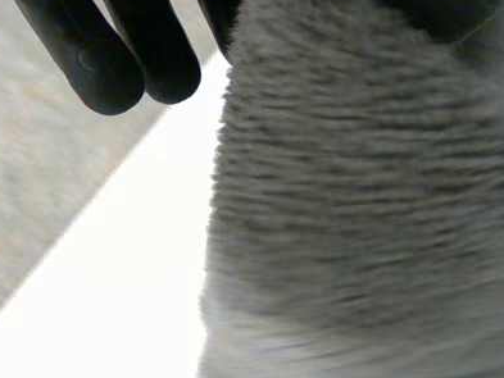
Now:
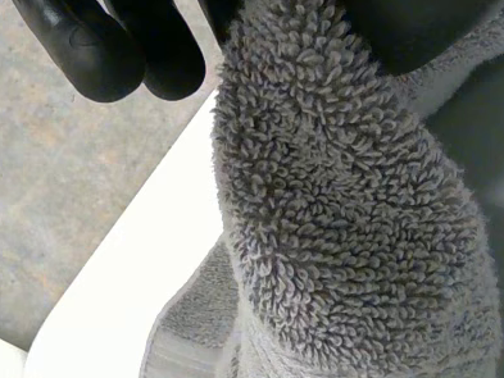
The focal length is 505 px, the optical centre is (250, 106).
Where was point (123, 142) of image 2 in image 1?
[6, 231]
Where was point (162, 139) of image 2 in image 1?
[53, 226]
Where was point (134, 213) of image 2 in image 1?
[12, 315]
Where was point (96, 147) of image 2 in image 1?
out of view
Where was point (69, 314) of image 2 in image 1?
out of view
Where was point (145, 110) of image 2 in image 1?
[35, 194]
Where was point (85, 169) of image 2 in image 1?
out of view
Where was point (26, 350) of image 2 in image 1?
out of view
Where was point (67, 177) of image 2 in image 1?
out of view
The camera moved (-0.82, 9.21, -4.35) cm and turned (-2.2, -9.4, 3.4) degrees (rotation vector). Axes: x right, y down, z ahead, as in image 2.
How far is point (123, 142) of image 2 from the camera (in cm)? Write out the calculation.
Match in image 1: (6, 231)
Lens distortion: small
Without the rotation = (6, 231) rotated by (2.2, 9.4, -3.4) degrees = (110, 215)
Parallax in y = 215 - 142 = 73 px
Pixels from centre = 215 - 106 = 109 px
Depth = (focal length * move down - pixels from centre * move ahead) / parallax = (505 * 9.21 - 109 * (-4.35)) / 73 = (4651.05 - (-474.15)) / 73 = 5125.2 / 73 = 70.2 cm
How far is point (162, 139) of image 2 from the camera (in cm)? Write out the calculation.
Match in image 1: (53, 226)
Lens distortion: small
Without the rotation = (53, 226) rotated by (2.2, 9.4, -3.4) degrees = (151, 209)
Parallax in y = 209 - 139 = 70 px
Pixels from centre = 209 - 106 = 103 px
Depth = (focal length * move down - pixels from centre * move ahead) / parallax = (505 * 9.21 - 103 * (-4.35)) / 70 = (4651.05 - (-448.05)) / 70 = 5099.1 / 70 = 72.8 cm
